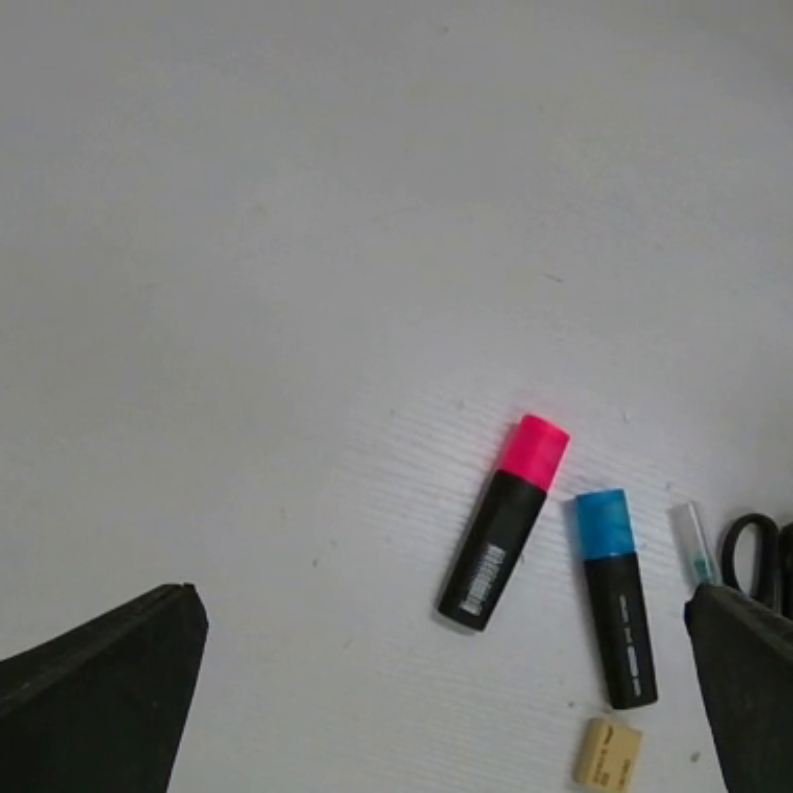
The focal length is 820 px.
Q: open gripper how much for the yellowish eraser at <604, 771> (mm)? Roughly is fine. Tell me briefly.
A: roughly 24 millimeters
Q: open gripper how much for the blue-capped highlighter at <604, 512> (mm)? Roughly is fine. Tell me briefly.
A: roughly 25 millimeters
Q: open gripper how much for the pink-capped highlighter at <516, 491> (mm)? Roughly is fine. Tell me briefly.
A: roughly 26 millimeters
Q: How long is the blue-capped highlighter at <604, 512> in actual size (mm)? Roughly is fine. Tell me briefly.
A: Around 102 millimeters, longest side.
Q: How far off is the black-handled scissors at <775, 562> from whoever took this picture (mm)? Roughly is fine. Tell me briefly.
A: Looks like 422 millimeters.
Q: Measure the pink-capped highlighter at <516, 491> for me, longest side. Measure in mm. Roughly is fine. Tell me briefly.
A: 103 millimeters.
